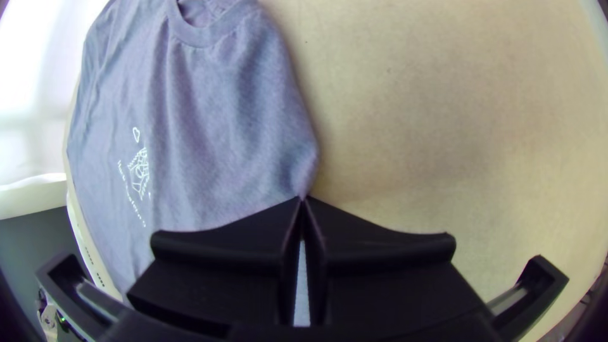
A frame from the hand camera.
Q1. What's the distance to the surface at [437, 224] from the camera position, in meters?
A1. 0.095

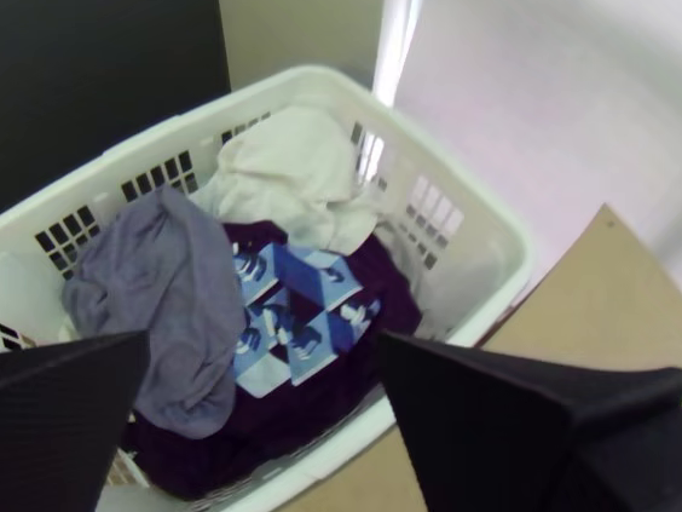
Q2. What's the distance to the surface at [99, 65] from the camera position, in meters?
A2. 0.823

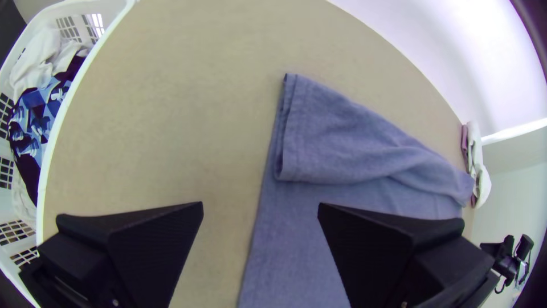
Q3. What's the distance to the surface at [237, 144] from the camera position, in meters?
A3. 0.192

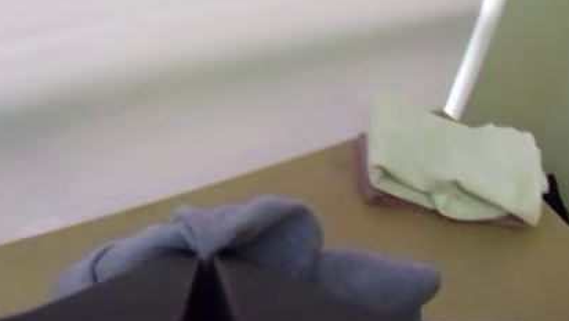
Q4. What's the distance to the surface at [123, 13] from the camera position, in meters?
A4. 0.513

